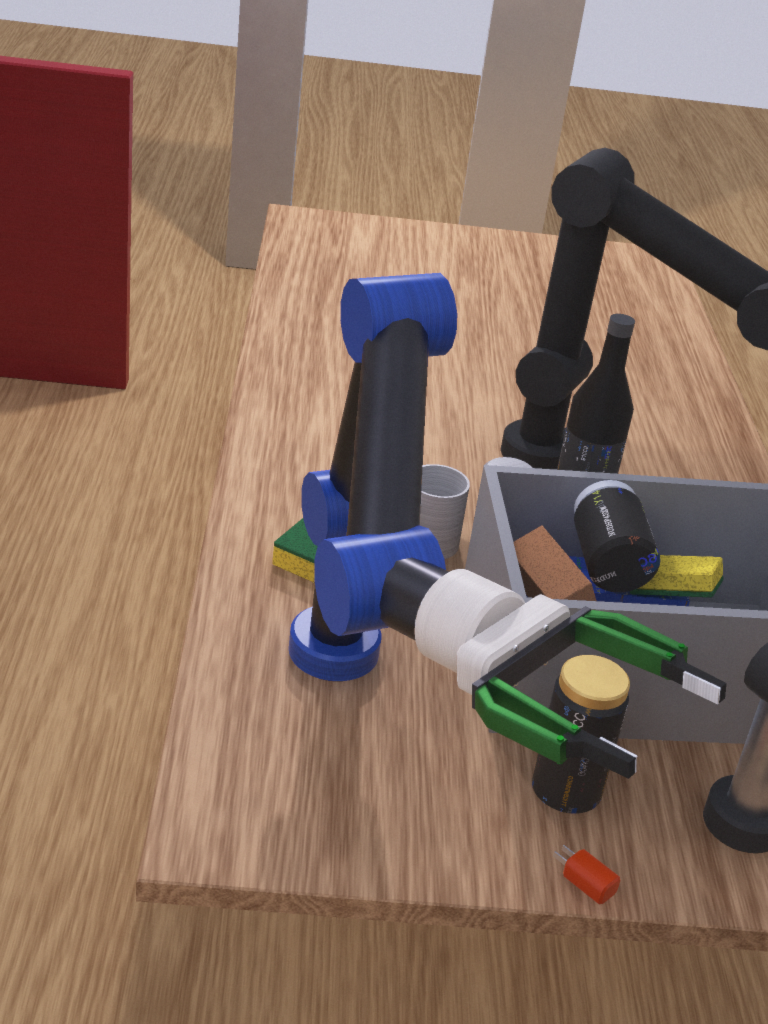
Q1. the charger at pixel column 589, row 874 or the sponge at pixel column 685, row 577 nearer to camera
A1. charger

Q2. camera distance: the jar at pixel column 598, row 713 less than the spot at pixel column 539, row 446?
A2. yes

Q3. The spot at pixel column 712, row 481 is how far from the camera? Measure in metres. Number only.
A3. 1.61

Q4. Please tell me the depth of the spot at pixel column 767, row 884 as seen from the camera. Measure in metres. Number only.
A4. 1.33

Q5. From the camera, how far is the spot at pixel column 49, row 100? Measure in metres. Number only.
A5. 2.84

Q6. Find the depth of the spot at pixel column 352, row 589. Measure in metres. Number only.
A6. 1.06

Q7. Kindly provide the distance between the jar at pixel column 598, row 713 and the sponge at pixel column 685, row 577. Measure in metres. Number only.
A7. 0.27

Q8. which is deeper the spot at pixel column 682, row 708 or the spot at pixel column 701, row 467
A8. spot at pixel column 701, row 467

